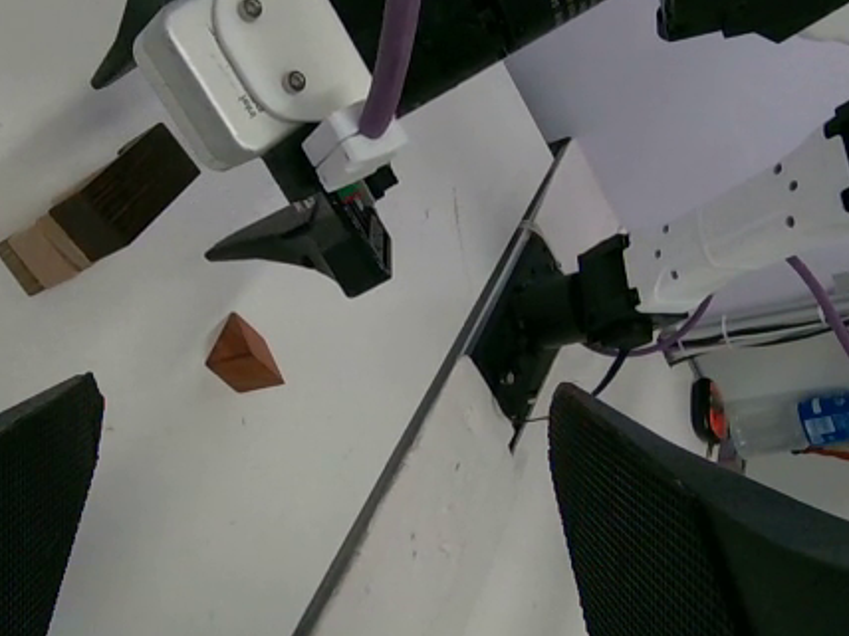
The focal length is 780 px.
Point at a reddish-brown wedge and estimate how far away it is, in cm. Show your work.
Pixel: (244, 355)
Edges: (219, 336), (269, 387)
Size in the image = √((269 − 219)² + (387 − 336)²) = 71 px
Physical size ≈ 4.3 cm
Depth = focal length × physical size / size in the image = 780 × 4.3 / 71 = 47.2 cm
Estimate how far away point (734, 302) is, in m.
0.948
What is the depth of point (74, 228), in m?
0.331
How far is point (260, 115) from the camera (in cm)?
19.0
